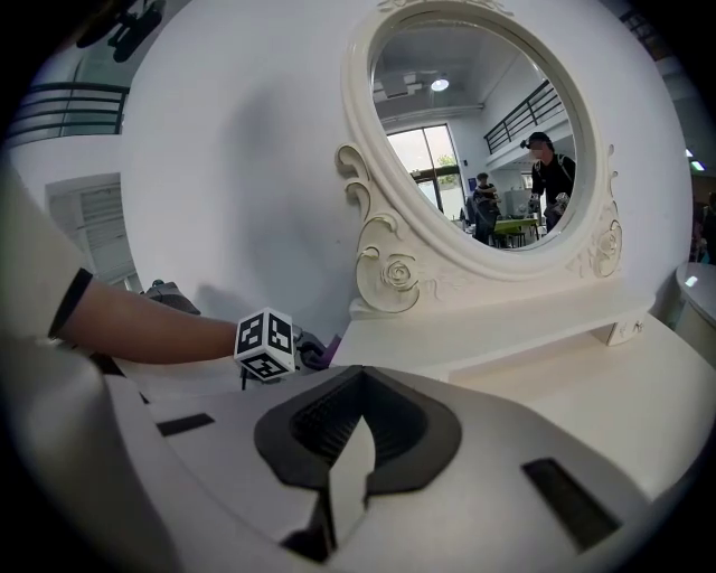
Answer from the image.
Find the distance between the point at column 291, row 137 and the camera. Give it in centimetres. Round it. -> 27 centimetres
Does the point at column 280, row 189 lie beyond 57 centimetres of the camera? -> no
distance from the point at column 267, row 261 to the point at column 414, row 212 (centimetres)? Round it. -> 35 centimetres
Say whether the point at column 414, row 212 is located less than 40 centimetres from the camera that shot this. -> yes
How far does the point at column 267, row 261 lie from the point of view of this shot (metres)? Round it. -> 0.39 metres
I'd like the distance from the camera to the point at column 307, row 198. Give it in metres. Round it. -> 0.32 metres
